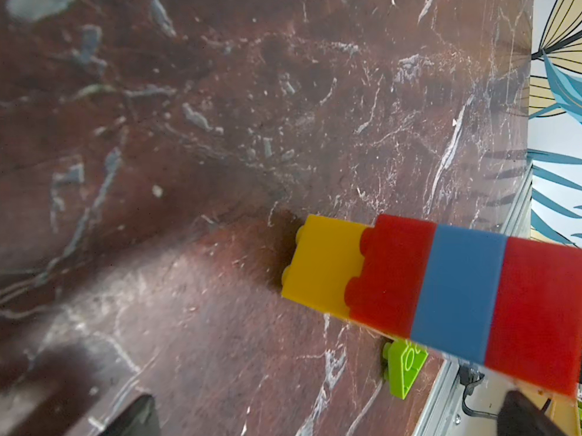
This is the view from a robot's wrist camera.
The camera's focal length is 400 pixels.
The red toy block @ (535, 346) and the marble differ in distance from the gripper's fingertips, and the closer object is the red toy block.
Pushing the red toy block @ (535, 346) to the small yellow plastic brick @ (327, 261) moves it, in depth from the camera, farther
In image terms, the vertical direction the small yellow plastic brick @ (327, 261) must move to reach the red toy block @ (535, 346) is down.
